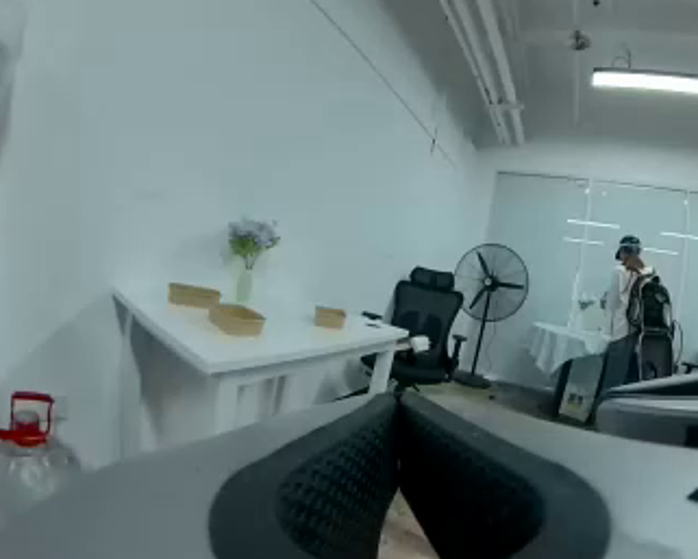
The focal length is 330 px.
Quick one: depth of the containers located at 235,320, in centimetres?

85.2 cm.

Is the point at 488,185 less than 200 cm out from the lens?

No.

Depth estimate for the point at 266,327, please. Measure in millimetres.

1011 mm.

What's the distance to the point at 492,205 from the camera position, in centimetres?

367.1 cm.

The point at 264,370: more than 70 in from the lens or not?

No.

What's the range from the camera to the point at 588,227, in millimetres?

3101 mm.

